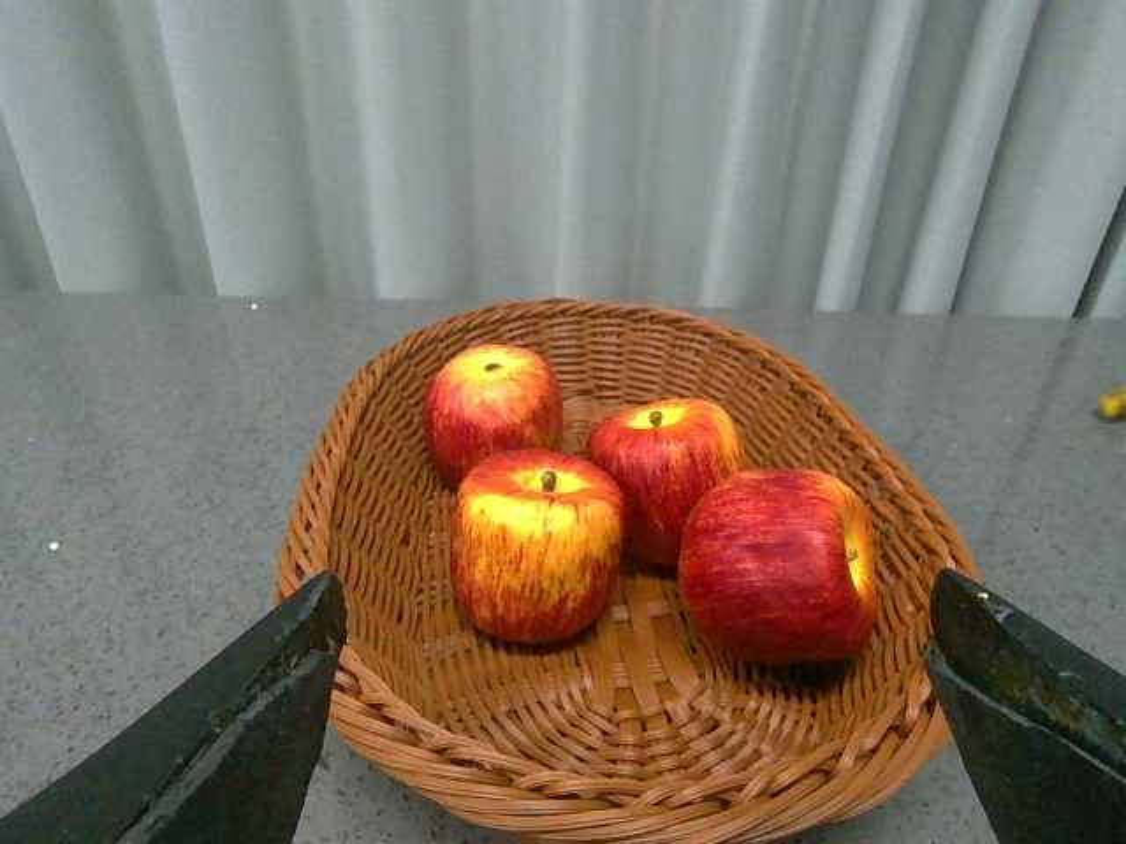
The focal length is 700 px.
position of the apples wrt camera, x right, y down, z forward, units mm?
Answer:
(-9, 39, 244)
